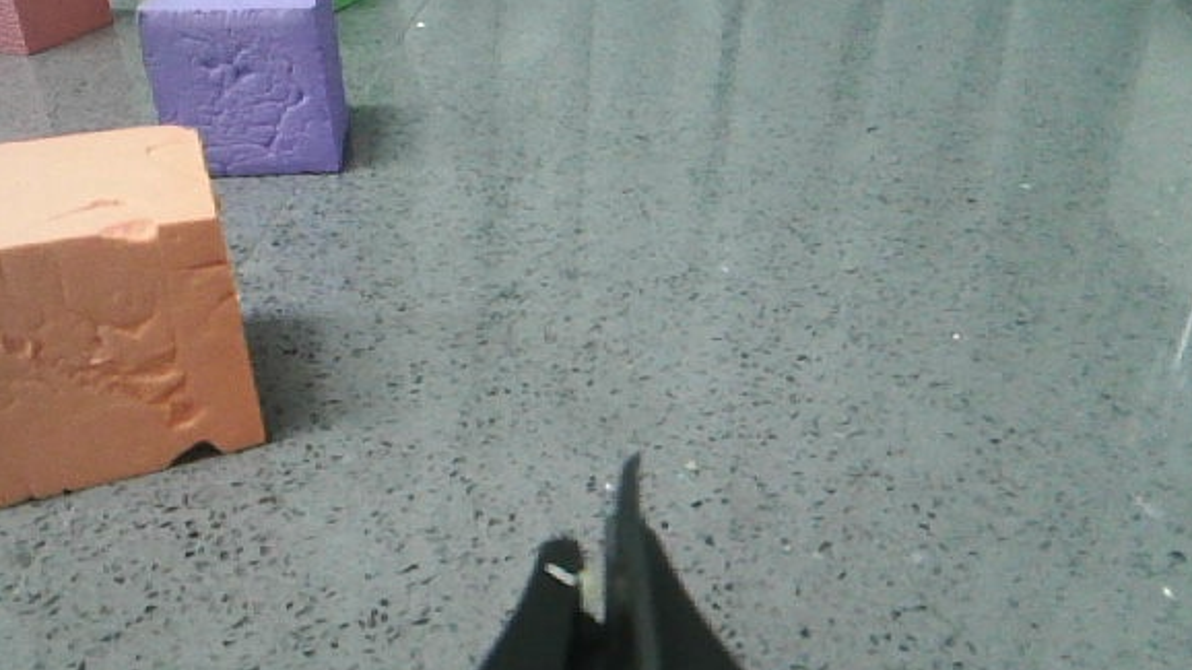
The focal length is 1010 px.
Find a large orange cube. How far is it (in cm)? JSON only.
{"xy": [81, 324], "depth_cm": 20.6}
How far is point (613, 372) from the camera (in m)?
0.264
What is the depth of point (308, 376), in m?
0.262
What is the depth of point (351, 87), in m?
0.456
